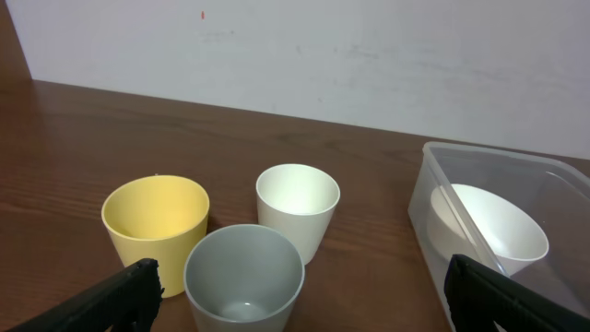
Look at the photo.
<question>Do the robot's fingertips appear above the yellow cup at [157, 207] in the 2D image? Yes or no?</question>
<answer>no</answer>
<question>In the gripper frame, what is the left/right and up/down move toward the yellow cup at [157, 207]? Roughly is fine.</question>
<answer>left: 13 cm, down: 8 cm</answer>
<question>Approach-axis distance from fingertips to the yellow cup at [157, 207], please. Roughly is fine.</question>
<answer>15 cm</answer>
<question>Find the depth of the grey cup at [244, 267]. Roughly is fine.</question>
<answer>24 cm</answer>
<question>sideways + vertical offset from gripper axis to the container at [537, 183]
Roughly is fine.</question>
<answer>right: 29 cm, down: 11 cm</answer>
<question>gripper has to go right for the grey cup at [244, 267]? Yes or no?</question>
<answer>no</answer>
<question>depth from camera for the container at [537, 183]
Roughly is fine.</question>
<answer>36 cm</answer>
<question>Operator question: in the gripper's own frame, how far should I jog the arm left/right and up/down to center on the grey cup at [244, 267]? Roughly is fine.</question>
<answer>left: 4 cm, down: 11 cm</answer>
